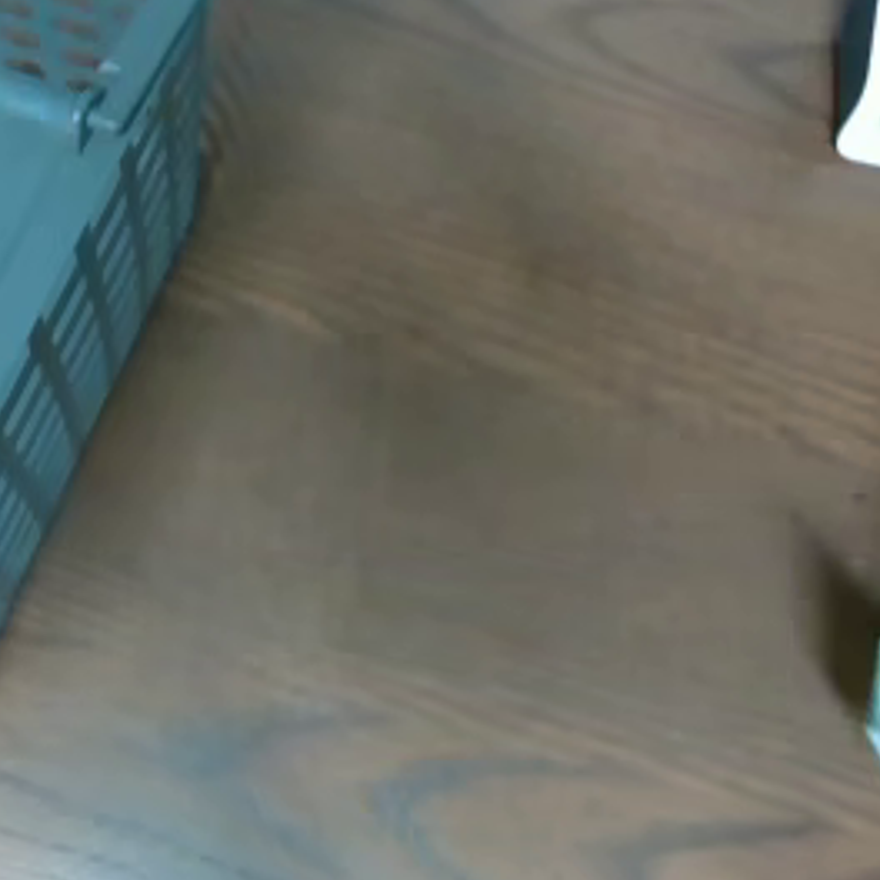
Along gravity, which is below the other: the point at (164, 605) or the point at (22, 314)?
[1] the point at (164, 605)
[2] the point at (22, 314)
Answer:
1
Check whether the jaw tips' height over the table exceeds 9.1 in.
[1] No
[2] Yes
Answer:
2
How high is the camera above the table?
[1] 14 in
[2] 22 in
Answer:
2
